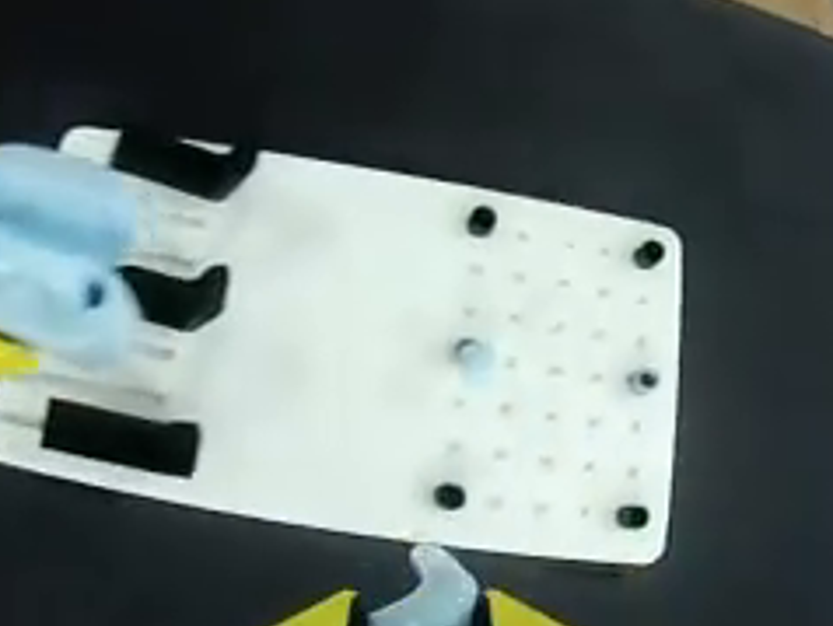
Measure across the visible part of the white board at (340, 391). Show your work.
Physical span ≈ 15.5 cm
Edge pixels: (319, 525), (377, 173)
Span in the image = √((377 - 319)² + (525 - 173)²) = 357 px
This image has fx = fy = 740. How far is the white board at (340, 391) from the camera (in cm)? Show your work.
Depth = focal length · physical span / span in the image = 740 · 15.5 / 357 = 32.1 cm
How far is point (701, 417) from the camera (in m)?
0.33
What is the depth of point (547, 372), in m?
0.32
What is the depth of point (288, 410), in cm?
29.6
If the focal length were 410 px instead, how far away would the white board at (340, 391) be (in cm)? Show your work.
Depth = focal length · physical span / span in the image = 410 · 15.5 / 357 = 17.8 cm
